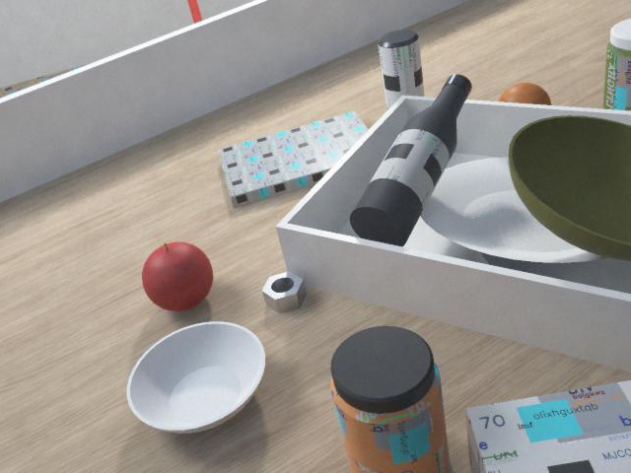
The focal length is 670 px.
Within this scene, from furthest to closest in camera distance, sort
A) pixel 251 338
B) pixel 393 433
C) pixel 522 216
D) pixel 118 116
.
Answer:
pixel 118 116
pixel 522 216
pixel 251 338
pixel 393 433

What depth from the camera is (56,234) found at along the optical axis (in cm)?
90.5

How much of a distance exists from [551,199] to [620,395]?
0.773ft

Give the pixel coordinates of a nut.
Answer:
(279, 290)

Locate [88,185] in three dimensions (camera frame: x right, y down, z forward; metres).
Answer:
(-0.345, -0.077, 1.003)

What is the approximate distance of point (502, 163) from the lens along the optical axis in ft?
2.593

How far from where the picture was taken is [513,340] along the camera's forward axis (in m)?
0.605

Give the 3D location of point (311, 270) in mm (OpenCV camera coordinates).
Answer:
(-5, 35, 698)

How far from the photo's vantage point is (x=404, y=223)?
2.085ft

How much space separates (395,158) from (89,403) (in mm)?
383

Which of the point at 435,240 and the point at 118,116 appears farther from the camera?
the point at 118,116

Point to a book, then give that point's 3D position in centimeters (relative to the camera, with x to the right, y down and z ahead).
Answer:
(288, 159), at (-3.7, -10.5, 91.4)

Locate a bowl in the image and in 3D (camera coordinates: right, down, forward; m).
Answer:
(196, 377), at (-0.113, 0.134, 0.631)

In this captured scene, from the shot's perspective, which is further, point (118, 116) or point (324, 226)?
point (118, 116)

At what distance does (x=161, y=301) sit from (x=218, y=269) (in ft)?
0.327

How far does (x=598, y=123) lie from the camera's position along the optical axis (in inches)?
26.40

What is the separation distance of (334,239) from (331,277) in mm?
53

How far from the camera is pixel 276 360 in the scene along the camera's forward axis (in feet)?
2.091

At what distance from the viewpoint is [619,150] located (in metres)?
0.672

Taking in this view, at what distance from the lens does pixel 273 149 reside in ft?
3.103
